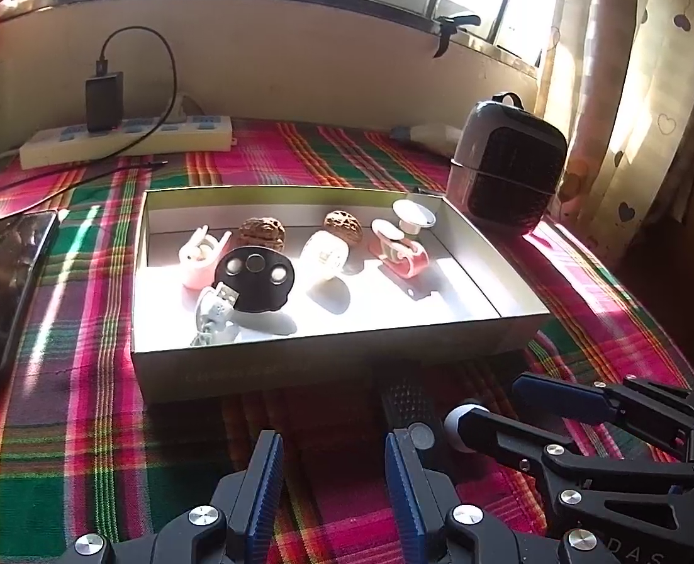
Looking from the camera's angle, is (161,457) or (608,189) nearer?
(161,457)

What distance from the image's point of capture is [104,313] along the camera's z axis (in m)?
0.191

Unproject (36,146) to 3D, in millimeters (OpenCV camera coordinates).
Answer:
(-342, -170, 313)

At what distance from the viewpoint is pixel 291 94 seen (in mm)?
532

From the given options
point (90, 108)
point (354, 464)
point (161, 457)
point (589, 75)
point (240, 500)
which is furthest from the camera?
point (589, 75)

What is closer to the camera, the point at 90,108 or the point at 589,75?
the point at 90,108

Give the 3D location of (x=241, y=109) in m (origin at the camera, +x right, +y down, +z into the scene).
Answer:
(-0.150, -0.259, 0.519)

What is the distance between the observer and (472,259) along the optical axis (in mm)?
301

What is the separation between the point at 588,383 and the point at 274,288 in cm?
23.3

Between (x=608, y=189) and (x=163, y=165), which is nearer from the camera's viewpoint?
(x=163, y=165)

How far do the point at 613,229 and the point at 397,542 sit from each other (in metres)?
0.996

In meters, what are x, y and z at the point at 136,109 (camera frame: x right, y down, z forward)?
(-0.283, -0.251, 0.445)

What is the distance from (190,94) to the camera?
472mm

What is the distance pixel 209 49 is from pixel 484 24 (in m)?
0.471

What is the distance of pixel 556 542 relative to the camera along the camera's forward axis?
2.49 inches

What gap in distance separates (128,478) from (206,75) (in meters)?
0.515

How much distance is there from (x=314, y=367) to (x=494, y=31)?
2.301ft

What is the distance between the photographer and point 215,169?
36.4 centimetres

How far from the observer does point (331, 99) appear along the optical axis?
0.558m

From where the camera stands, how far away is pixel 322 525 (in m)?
0.132

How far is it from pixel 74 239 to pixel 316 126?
413 mm

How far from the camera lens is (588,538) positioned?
5.8cm

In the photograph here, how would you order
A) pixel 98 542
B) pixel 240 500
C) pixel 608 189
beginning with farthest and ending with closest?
pixel 608 189
pixel 240 500
pixel 98 542
